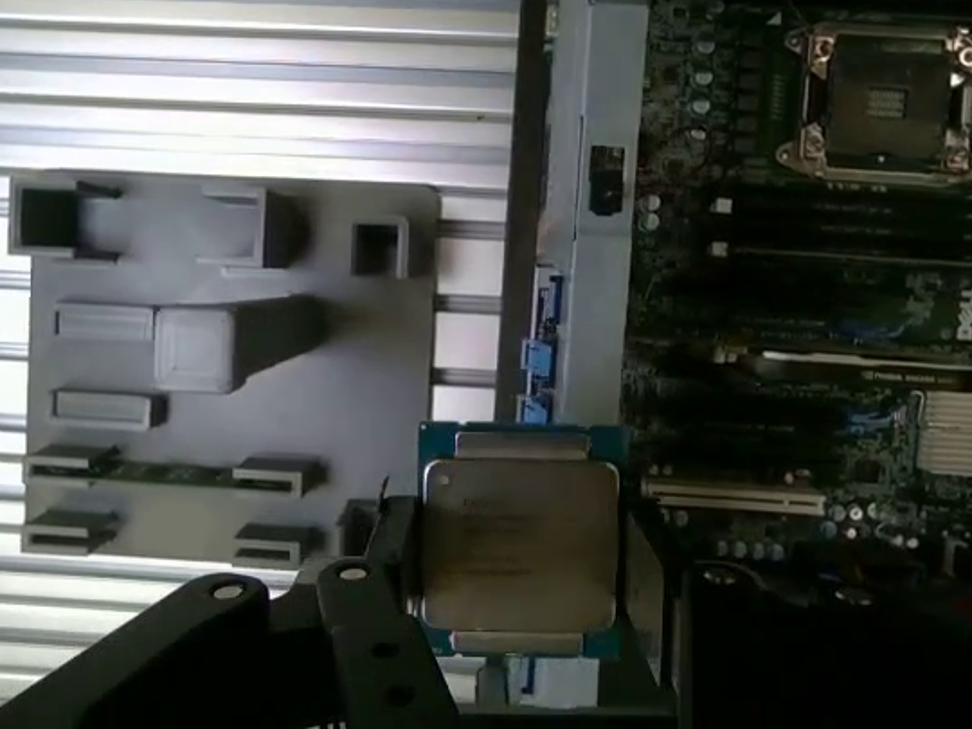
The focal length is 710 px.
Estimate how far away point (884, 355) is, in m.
0.284
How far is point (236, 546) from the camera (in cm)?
36.3
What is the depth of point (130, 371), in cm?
38.0
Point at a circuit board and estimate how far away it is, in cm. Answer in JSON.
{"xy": [832, 369], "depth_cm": 28.5}
